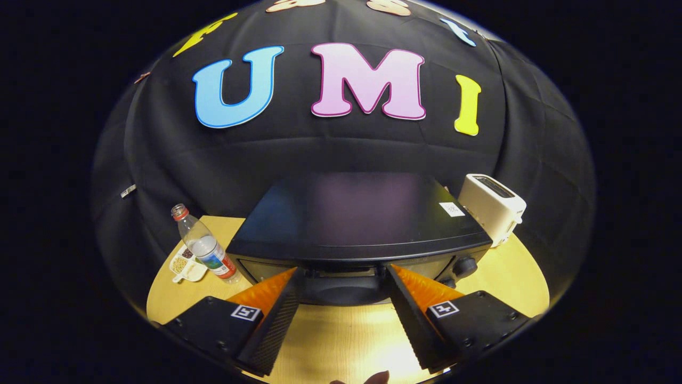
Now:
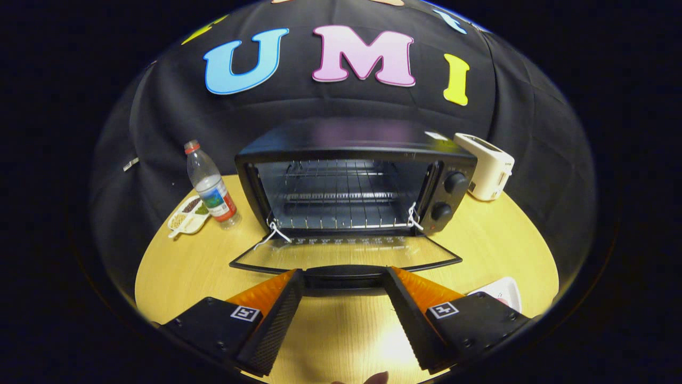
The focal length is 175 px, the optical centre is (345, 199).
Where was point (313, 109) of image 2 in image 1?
[313, 149]
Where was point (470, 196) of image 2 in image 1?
hidden
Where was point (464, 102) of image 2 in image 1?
[475, 132]
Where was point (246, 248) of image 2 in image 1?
hidden
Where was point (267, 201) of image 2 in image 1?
hidden
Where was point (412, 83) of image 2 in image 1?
[422, 116]
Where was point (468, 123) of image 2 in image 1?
[477, 155]
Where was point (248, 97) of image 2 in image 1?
[241, 133]
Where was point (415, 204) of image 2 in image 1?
hidden
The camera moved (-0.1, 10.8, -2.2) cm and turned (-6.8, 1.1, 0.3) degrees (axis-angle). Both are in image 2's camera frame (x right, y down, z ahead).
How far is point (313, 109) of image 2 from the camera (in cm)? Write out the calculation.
Match in image 1: (313, 149)
Lens distortion: too large to triangulate
Depth by eye ~ 48.6 cm
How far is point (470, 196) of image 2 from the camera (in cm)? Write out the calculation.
Match in image 1: hidden, so can't triangulate
Depth by eye ~ 42.9 cm
